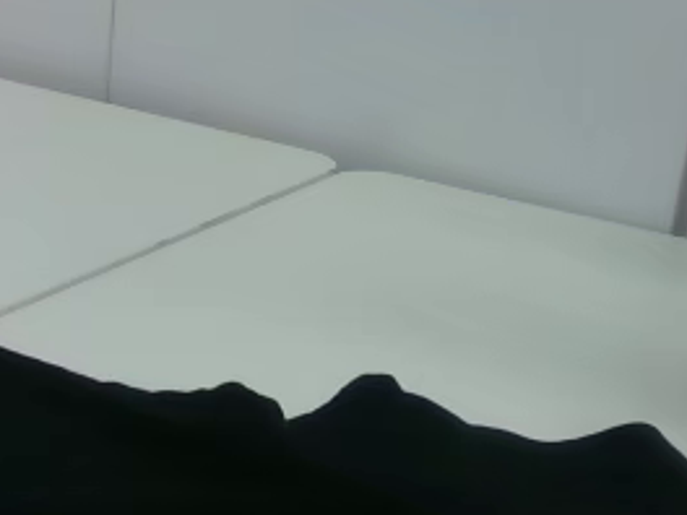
Is the camera more than 40 cm away from point [303, 438]? yes
Is the camera more than 37 cm away from point [378, 386]? yes
Is the camera more than 40 cm away from point [498, 167]? yes
Is the camera more than 100 cm away from point [316, 386]? no
Is the camera more than 41 cm away from point [9, 331]? yes
Is the camera more than 30 cm away from point [412, 365]? yes
Give an estimate of the distance between point [451, 284] and point [303, 438]. 22.1 cm
